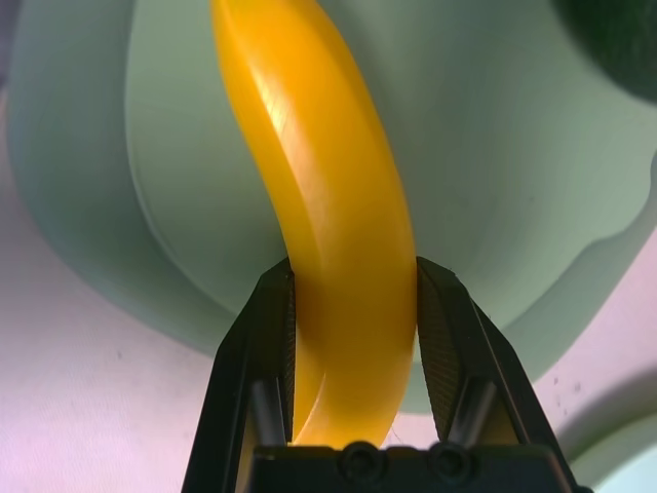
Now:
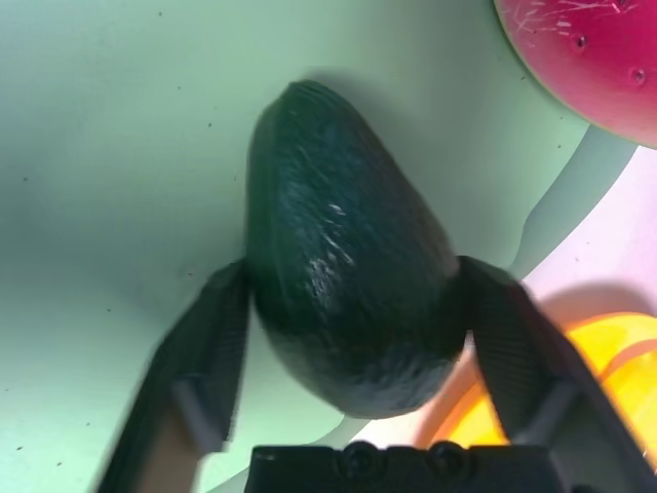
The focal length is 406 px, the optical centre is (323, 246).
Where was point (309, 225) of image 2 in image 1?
out of view
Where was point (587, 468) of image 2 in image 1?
on the gripper
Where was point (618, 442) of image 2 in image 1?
on the gripper
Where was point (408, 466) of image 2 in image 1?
on the gripper
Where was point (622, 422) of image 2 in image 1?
on the gripper
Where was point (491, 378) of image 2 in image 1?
on the gripper
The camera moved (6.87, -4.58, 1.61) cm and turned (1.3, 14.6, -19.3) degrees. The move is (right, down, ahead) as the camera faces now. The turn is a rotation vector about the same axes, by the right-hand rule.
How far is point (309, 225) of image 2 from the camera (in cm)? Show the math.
In image 1: out of view, so can't triangulate
Depth ≈ 9.5 cm
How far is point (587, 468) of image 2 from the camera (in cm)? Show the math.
In image 1: it moves with the camera, so can't triangulate
Depth ≈ 7.2 cm
